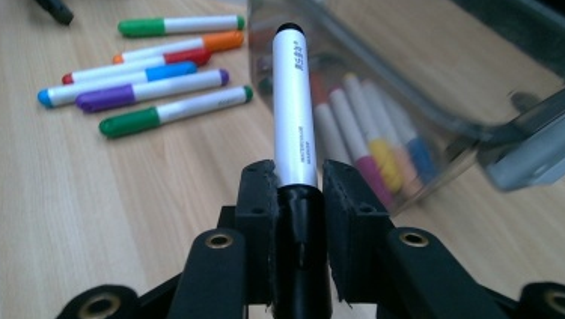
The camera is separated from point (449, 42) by 29.0 centimetres.
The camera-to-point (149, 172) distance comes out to 25.4 centimetres.
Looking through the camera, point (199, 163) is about 26.6 centimetres away.
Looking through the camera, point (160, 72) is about 29.9 centimetres away.
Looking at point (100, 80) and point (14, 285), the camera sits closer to point (14, 285).
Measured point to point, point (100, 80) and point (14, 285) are 17.3 centimetres apart.
